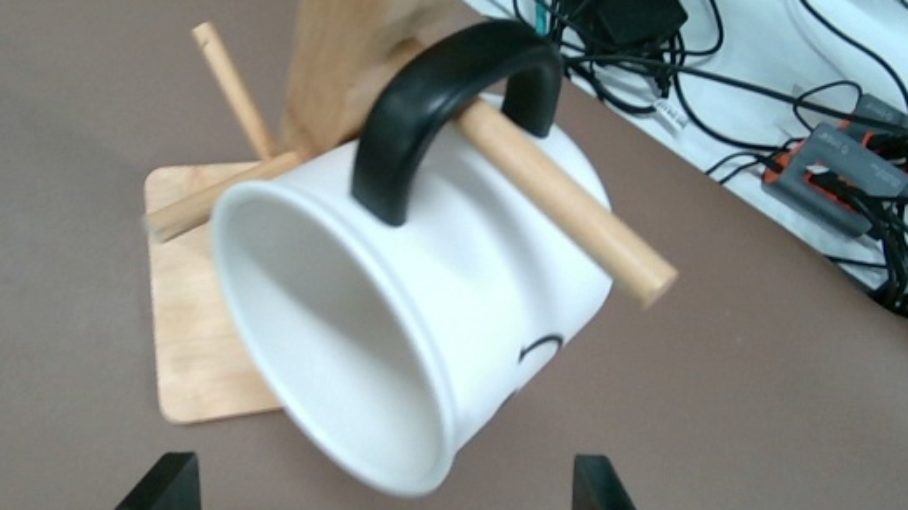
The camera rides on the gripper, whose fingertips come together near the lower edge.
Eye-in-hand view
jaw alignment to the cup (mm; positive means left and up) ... -19, +53
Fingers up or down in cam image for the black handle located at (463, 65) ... up
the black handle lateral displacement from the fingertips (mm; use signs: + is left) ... -18
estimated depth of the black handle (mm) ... 144
